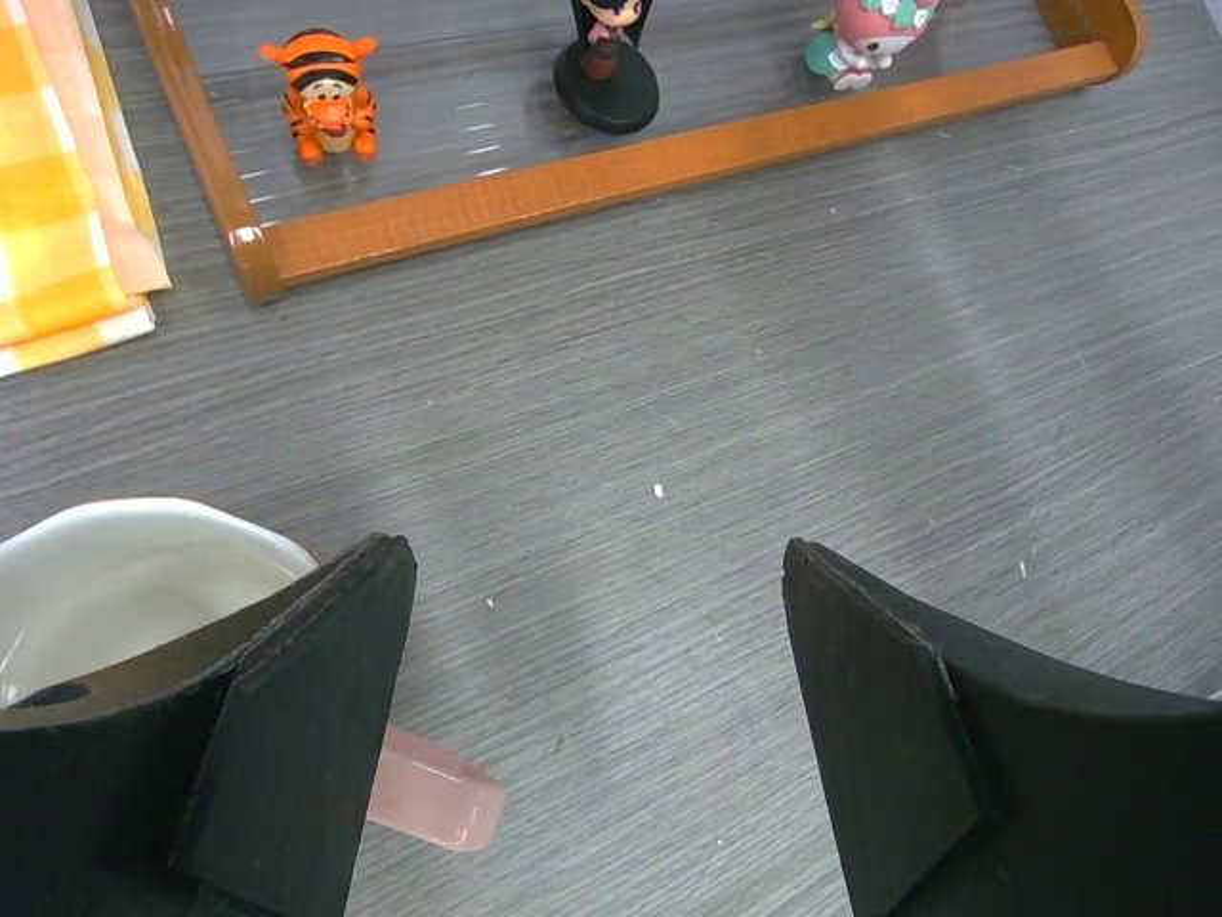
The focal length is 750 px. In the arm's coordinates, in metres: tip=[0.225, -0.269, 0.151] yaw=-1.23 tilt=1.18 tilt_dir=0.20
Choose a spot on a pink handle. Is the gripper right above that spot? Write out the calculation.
Pink handle: pixel (436, 791)
Going straight down, the gripper lands at: (486, 610)
Error right in the picture: about -0.025 m
Error up in the picture: about -0.047 m
Picture right, in the arm's axes = (cos(yaw), sin(yaw)) = (cos(-1.23), sin(-1.23)) = (0.334, -0.942)
Picture up, in the arm's axes = (-sin(yaw), cos(yaw)) = (0.942, 0.334)
Move = error right * picture right + error up * picture up = -0.025 * (0.334, -0.942) + (-0.047) * (0.942, 0.334) = (-0.053, 0.008) m
Goal = tip + move = (0.225, -0.269) + (-0.053, 0.008) = (0.172, -0.261) m
Distance to move = sqrt((-0.053)^2 + 0.008^2) = 0.054 m
Lined up (within 0.02 m)? 0.054 >= 0.02, so no
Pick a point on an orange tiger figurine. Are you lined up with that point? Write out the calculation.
Orange tiger figurine: pixel (321, 98)
Going straight down, the gripper lands at: (486, 610)
Error right in the picture: about -0.068 m
Error up in the picture: about 0.152 m
Picture right, in the arm's axes = (cos(yaw), sin(yaw)) = (cos(-1.23), sin(-1.23)) = (0.334, -0.942)
Picture up, in the arm's axes = (-sin(yaw), cos(yaw)) = (0.942, 0.334)
Move = error right * picture right + error up * picture up = -0.068 * (0.334, -0.942) + 0.152 * (0.942, 0.334) = (0.120, 0.115) m
Goal = tip + move = (0.225, -0.269) + (0.120, 0.115) = (0.345, -0.154) m
Distance to move = sqrt(0.120^2 + 0.115^2) = 0.166 m
Lined up (within 0.02 m)? 0.166 >= 0.02, so no
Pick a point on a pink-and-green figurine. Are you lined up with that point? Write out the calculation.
Pink-and-green figurine: pixel (869, 35)
Going straight down, the gripper lands at: (486, 610)
Error right in the picture: about 0.143 m
Error up in the picture: about 0.240 m
Picture right, in the arm's axes = (cos(yaw), sin(yaw)) = (cos(-1.23), sin(-1.23)) = (0.334, -0.942)
Picture up, in the arm's axes = (-sin(yaw), cos(yaw)) = (0.942, 0.334)
Move = error right * picture right + error up * picture up = 0.143 * (0.334, -0.942) + 0.240 * (0.942, 0.334) = (0.274, -0.055) m
Goal = tip + move = (0.225, -0.269) + (0.274, -0.055) = (0.499, -0.324) m
Distance to move = sqrt(0.274^2 + (-0.055)^2) = 0.279 m
Lined up (within 0.02 m)? 0.279 >= 0.02, so no
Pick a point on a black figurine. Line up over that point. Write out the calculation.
Black figurine: pixel (608, 65)
Going straight down, the gripper lands at: (486, 610)
Error right in the picture: about 0.034 m
Error up in the picture: about 0.215 m
Picture right, in the arm's axes = (cos(yaw), sin(yaw)) = (cos(-1.23), sin(-1.23)) = (0.334, -0.942)
Picture up, in the arm's axes = (-sin(yaw), cos(yaw)) = (0.942, 0.334)
Move = error right * picture right + error up * picture up = 0.034 * (0.334, -0.942) + 0.215 * (0.942, 0.334) = (0.214, 0.040) m
Goal = tip + move = (0.225, -0.269) + (0.214, 0.040) = (0.439, -0.229) m
Distance to move = sqrt(0.214^2 + 0.040^2) = 0.218 m
Lined up already (within 0.02 m)? 0.218 >= 0.02, so no
